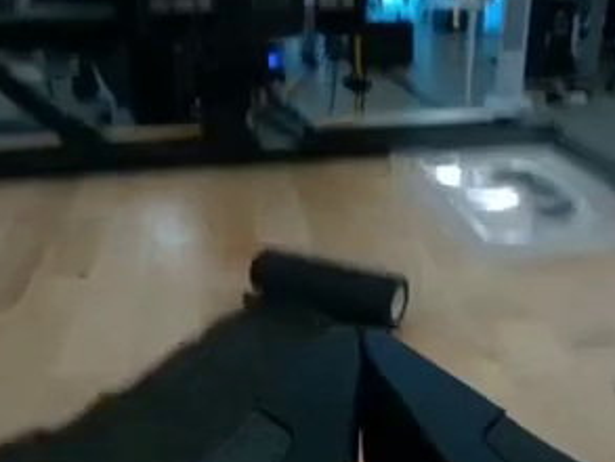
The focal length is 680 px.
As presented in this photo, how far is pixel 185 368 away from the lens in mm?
384

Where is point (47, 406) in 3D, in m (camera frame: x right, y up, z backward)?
(-0.139, -0.093, -0.357)

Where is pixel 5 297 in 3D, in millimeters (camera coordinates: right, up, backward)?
(-212, -46, -470)

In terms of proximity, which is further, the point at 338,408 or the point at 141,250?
the point at 141,250

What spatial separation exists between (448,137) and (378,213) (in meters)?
0.226

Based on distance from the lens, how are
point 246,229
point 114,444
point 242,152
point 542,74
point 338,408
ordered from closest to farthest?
1. point 338,408
2. point 114,444
3. point 246,229
4. point 242,152
5. point 542,74

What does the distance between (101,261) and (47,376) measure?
0.146 m

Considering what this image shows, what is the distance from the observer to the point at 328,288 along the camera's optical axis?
43.3 cm

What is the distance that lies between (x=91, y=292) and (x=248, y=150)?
298 millimetres

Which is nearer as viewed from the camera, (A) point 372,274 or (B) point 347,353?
(B) point 347,353

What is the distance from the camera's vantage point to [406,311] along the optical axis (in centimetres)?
44.2

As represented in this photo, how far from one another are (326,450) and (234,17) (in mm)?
503

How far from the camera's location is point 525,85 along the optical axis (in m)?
4.600

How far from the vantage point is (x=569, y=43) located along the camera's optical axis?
4.637m

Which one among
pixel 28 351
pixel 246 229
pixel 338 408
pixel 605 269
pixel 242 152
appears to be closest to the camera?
pixel 338 408

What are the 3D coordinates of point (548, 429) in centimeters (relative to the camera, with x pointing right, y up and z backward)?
(11.7, -9.7, -33.3)

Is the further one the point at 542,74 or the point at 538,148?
the point at 542,74

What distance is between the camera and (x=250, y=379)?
0.373 metres

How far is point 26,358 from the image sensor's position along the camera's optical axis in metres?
0.398

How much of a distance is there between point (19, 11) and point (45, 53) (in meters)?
0.075

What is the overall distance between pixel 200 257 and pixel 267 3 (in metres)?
0.200

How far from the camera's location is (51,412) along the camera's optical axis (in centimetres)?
35.2

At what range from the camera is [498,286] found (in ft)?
1.537
